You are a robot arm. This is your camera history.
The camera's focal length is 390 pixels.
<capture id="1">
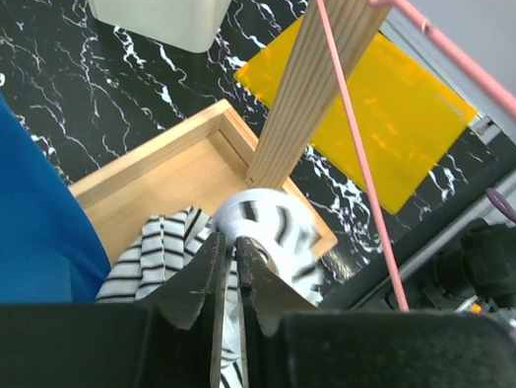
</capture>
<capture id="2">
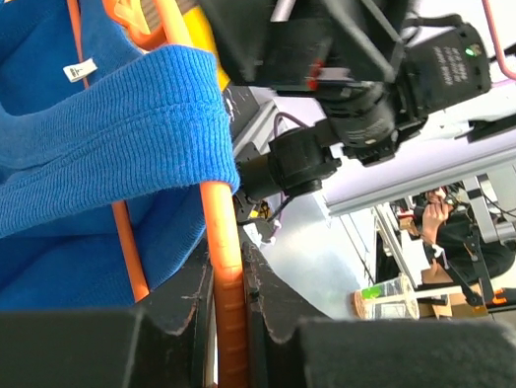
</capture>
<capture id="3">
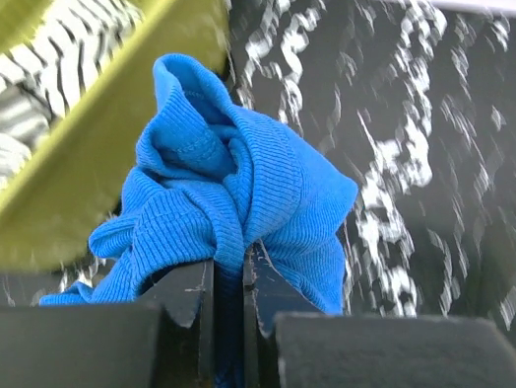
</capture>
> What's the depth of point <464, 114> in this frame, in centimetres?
40.4 cm
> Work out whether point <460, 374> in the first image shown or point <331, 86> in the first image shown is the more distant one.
point <331, 86> in the first image shown
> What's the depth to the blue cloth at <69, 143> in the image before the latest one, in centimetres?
13.7 cm
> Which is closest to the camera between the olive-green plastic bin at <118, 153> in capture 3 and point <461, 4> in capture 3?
the olive-green plastic bin at <118, 153> in capture 3
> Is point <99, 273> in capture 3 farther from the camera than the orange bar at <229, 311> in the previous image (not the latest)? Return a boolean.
true
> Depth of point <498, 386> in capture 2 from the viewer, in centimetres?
3.1 cm
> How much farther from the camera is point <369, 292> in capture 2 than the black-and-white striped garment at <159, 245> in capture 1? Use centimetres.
41.7 cm
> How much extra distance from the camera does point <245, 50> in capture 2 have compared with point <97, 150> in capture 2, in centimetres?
9.8 cm
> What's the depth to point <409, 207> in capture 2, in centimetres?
172.2 cm
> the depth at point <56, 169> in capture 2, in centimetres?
13.8 cm
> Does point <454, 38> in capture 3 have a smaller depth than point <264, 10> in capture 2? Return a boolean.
false
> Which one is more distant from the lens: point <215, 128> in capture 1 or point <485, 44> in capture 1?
point <485, 44> in capture 1
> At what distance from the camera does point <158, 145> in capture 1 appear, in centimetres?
46.8 cm
